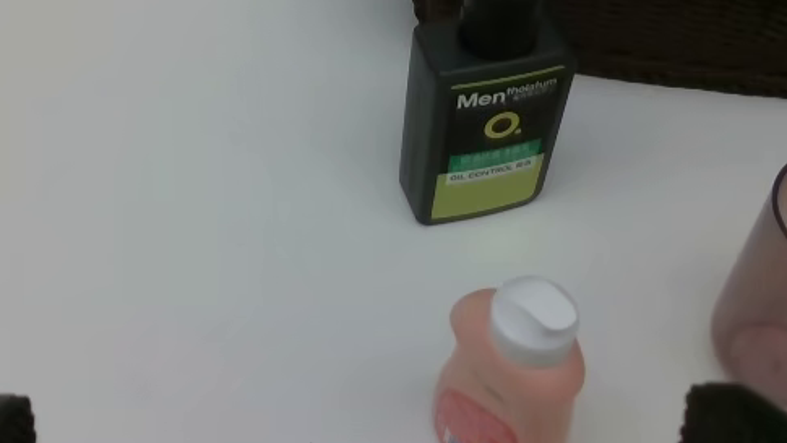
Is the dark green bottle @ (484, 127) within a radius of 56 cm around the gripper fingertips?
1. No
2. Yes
2
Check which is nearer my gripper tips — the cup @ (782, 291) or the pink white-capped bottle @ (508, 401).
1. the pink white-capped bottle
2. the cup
1
